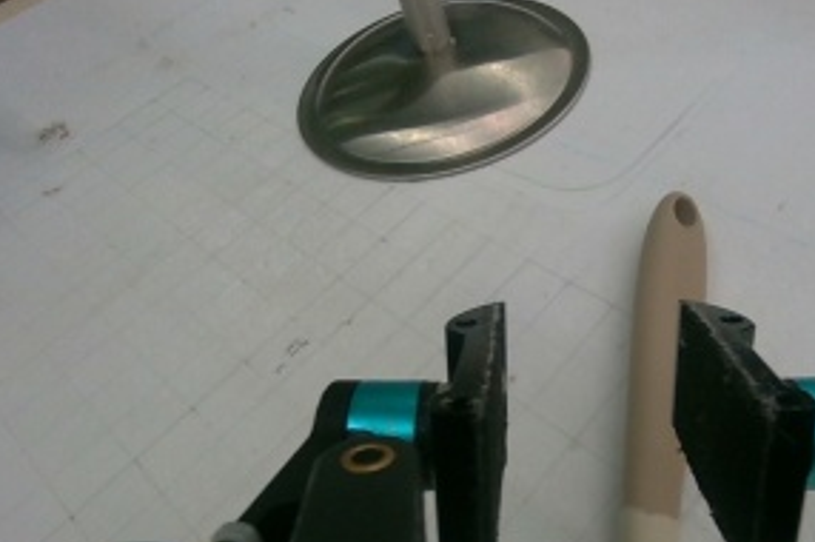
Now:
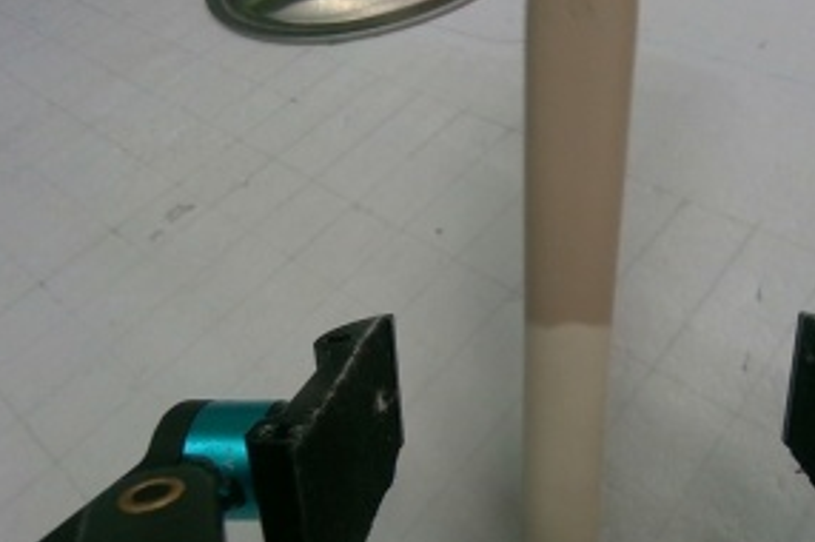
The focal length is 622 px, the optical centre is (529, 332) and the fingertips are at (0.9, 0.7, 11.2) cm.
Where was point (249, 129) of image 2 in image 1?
[348, 267]
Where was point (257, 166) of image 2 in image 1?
[358, 306]
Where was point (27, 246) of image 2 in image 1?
[176, 372]
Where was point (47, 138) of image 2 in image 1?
[179, 265]
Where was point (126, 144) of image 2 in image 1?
[245, 275]
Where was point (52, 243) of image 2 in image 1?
[196, 370]
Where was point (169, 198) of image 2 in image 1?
[287, 332]
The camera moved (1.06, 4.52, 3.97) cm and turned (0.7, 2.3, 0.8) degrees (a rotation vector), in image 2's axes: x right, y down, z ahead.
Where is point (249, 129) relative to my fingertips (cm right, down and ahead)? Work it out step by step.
Match in image 1: (348, 267)
Lens distortion: small
Without the rotation = (348, 267) rotated by (-0.7, -2.3, -0.8) degrees = (320, 277)
Disparity in y = 277 - 129 = 148 px
Pixels from centre = 277 - 332 = -55 px
Depth = (focal length * move down - pixels from centre * move ahead) / disparity = (622 * 4.52 - (-55) * 3.97) / 148 = (2811.44 - (-218.35)) / 148 = 3029.79 / 148 = 20.5 cm
Right of the camera = (x - centre x) * depth / focal length = (249 - 529) * 20.5 / 622 = -9.2 cm
Down from the camera = (y - centre y) * depth / focal length = (129 - 332) * 20.5 / 622 = -6.7 cm
From the fingertips = (right, down, depth) - fingertips = (-9.2, -6.7, 20.5) - (0.9, 0.7, 11.2) = (-10.1, -7.4, 9.3) cm
Is that point where the fingertips would close? no
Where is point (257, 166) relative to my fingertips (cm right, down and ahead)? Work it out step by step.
Match in image 1: (358, 306)
Lens distortion: small
Without the rotation = (358, 306) rotated by (-0.7, -2.3, -0.8) degrees = (331, 316)
Disparity in y = 316 - 166 = 150 px
Pixels from centre = 316 - 332 = -16 px
Depth = (focal length * move down - pixels from centre * move ahead) / disparity = (622 * 4.52 - (-16) * 3.97) / 150 = (2811.44 - (-63.52)) / 150 = 2874.96 / 150 = 19.2 cm
Right of the camera = (x - centre x) * depth / focal length = (257 - 529) * 19.2 / 622 = -8.4 cm
Down from the camera = (y - centre y) * depth / focal length = (166 - 332) * 19.2 / 622 = -5.1 cm
From the fingertips = (right, down, depth) - fingertips = (-8.4, -5.1, 19.2) - (0.9, 0.7, 11.2) = (-9.3, -5.8, 8.0) cm
Is that point where the fingertips would close? no
